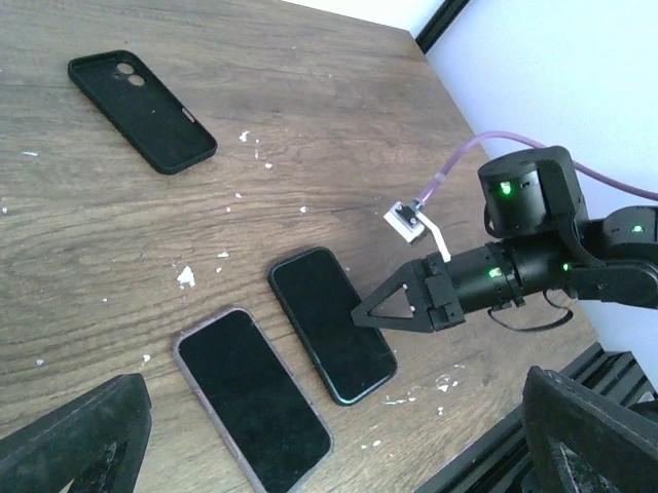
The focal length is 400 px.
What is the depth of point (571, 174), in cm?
30.4
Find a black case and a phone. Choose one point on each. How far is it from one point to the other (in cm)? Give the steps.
Black case: at (147, 113), depth ≈ 41.5 cm
Phone: at (268, 423), depth ≈ 32.4 cm
Gap across the image ≈ 31.6 cm
Depth gap = 41.5 − 32.4 = 9.1 cm
Total distance = √(gap across the image² + depth gap²) = √(31.6² + 9.1²) = 32.9 cm
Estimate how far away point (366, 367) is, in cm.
39.4
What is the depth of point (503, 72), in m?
0.772
